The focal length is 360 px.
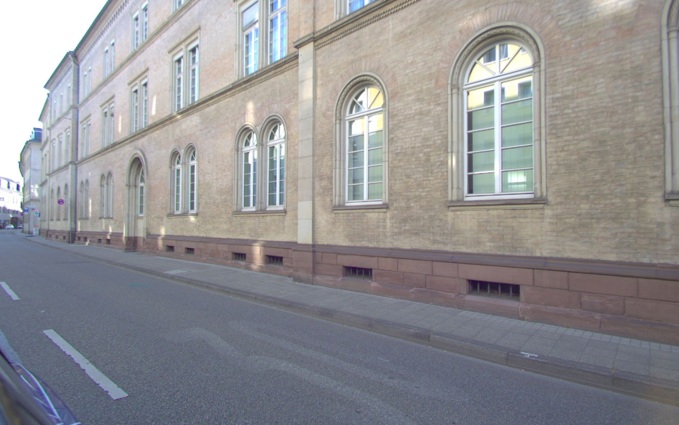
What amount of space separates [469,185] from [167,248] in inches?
528

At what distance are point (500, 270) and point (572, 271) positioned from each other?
3.17 feet

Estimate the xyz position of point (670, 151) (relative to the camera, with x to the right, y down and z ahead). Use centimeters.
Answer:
(410, -73, 460)

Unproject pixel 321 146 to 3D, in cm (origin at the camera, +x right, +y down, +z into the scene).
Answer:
(-43, -152, 871)

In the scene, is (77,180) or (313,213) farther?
(77,180)

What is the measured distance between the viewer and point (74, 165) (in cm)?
2712

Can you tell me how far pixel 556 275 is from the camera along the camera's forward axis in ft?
17.4

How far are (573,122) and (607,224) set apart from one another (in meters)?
1.47

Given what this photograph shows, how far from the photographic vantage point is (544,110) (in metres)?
5.49

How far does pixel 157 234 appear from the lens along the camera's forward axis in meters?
16.3

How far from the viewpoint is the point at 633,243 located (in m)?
4.79

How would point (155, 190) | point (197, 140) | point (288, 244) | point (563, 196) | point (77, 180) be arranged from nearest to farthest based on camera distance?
point (563, 196)
point (288, 244)
point (197, 140)
point (155, 190)
point (77, 180)

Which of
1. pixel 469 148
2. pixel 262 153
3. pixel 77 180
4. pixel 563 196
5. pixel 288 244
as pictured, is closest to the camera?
pixel 563 196

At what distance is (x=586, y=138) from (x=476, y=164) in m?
1.98

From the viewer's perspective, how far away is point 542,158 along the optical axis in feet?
18.2

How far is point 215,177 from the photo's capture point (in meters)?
12.8

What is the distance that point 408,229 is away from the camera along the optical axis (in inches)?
277

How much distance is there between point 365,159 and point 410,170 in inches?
53.7

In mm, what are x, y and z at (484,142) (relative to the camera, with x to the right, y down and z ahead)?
(2692, -1257, 6802)

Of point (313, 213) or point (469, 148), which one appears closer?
point (469, 148)

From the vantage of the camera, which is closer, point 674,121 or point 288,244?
point 674,121

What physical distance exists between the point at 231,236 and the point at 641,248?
10.4 m

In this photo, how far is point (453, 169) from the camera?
255 inches
